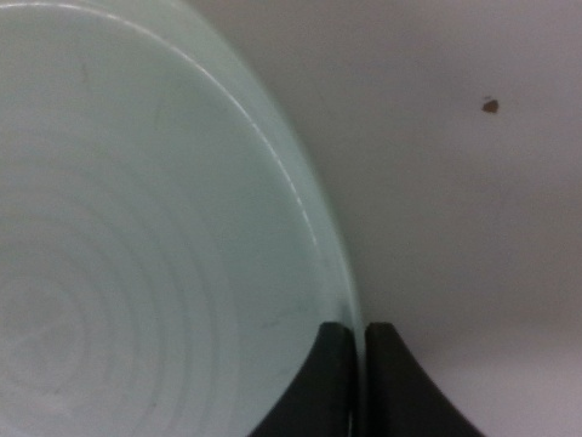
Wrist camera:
The z-distance from the camera to the spot at (76, 67) is 13.3 centimeters.
In this image, the depth of the green bowl at pixel (120, 243) is roughly 13.4 centimeters.
The depth at the spot at (486, 61) is 11.4 centimeters.
